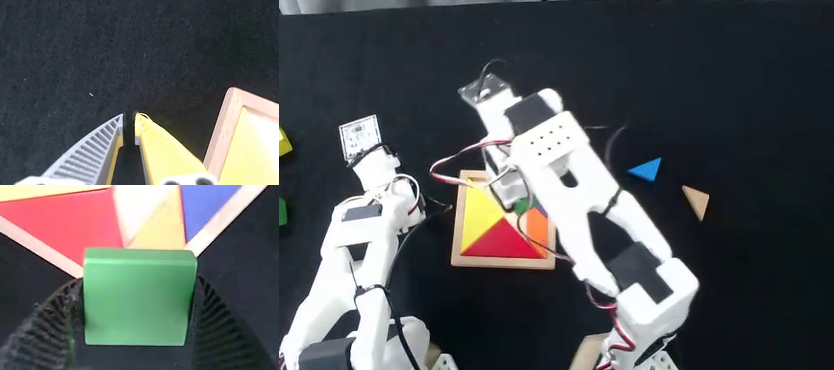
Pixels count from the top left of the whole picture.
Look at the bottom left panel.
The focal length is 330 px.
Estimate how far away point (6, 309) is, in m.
0.224
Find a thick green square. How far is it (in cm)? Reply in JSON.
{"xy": [137, 297], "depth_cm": 11.9}
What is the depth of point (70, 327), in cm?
10.0
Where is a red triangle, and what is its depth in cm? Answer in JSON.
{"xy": [57, 218], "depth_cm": 18.4}
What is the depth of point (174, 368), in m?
0.243
